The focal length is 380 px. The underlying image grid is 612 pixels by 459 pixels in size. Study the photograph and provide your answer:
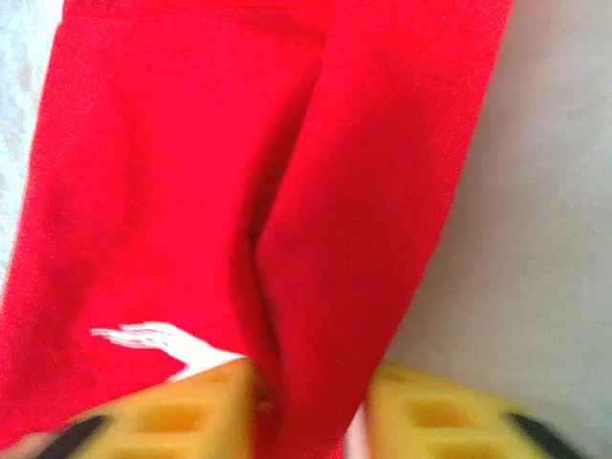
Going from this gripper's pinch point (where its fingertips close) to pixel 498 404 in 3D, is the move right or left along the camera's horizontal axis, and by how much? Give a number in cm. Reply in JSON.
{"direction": "right", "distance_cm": 3.4}

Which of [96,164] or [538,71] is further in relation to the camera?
[96,164]

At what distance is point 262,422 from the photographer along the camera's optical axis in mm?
94

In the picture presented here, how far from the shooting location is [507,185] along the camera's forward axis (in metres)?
0.077

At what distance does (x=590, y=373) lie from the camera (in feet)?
0.231

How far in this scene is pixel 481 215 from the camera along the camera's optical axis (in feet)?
0.265

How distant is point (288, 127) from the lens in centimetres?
9.5

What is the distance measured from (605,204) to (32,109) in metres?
0.346

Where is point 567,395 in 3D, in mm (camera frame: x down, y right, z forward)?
(32, 51, 73)

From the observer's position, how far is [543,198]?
0.239 feet

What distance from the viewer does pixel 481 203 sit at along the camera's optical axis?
80 millimetres

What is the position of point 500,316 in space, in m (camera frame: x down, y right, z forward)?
(0.018, 0.041, 0.080)

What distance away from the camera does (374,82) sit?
0.075 meters

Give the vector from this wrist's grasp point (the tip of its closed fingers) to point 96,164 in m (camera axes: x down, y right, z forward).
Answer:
(-0.059, -0.073, 0.035)

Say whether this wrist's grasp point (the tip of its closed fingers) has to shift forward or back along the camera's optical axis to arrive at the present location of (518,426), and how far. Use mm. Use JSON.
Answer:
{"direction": "back", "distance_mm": 34}

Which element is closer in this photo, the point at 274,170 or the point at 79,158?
the point at 274,170

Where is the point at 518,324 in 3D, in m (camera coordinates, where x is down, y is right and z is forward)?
(0.019, 0.044, 0.078)

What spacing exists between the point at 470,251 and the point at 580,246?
20 mm

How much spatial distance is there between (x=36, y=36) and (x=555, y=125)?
1.056ft

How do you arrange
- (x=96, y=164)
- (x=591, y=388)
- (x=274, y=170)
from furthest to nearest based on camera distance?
(x=96, y=164) > (x=274, y=170) > (x=591, y=388)

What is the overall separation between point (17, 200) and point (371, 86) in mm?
371

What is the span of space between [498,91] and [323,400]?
7.6 centimetres

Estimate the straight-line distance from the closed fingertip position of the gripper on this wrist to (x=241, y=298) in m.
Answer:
0.026

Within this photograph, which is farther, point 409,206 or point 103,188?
point 103,188

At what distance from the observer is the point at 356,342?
8.3cm

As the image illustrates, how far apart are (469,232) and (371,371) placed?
0.037 m

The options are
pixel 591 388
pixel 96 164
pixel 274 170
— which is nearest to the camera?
pixel 591 388
